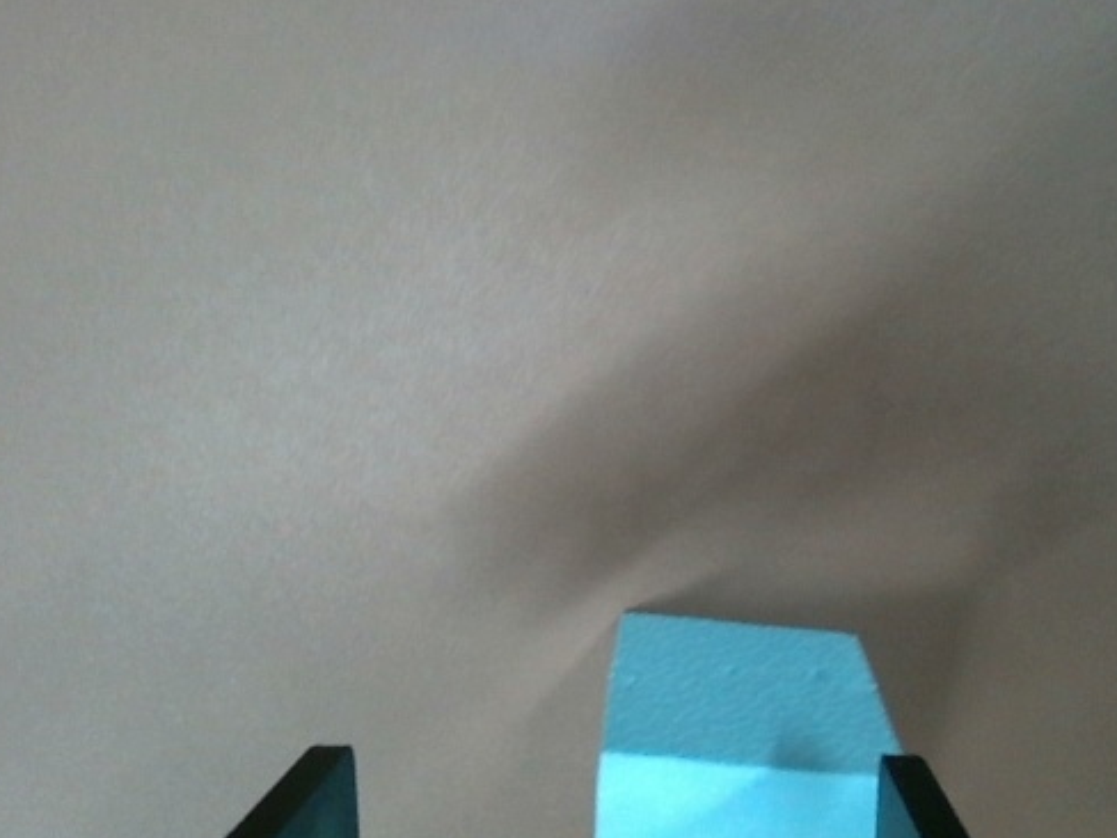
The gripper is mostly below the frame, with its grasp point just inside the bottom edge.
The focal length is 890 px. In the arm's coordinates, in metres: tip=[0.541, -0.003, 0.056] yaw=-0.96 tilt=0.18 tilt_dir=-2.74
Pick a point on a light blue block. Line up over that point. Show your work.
Light blue block: at (749, 731)
Where the gripper would land: (620, 785)
Gap right in the image ≈ 0.025 m
Gap up in the image ≈ 0.004 m
Image right, in the arm's axes = (cos(yaw), sin(yaw)) = (cos(-0.96), sin(-0.96)) = (0.574, -0.819)
Image up, in the arm's axes = (-sin(yaw), cos(yaw)) = (0.819, 0.574)
Move = gap right × image right + gap up × image up = 0.025 × (0.574, -0.819) + 0.004 × (0.819, 0.574) = (0.018, -0.018) m
New position = tip + move = (0.541, -0.003) + (0.018, -0.018) = (0.559, -0.021) m
Length of the move = √(0.018² + (-0.018)²) = 0.025 m
Lined up before moving (within 0.02 m)? 0.025 ≥ 0.02, so no
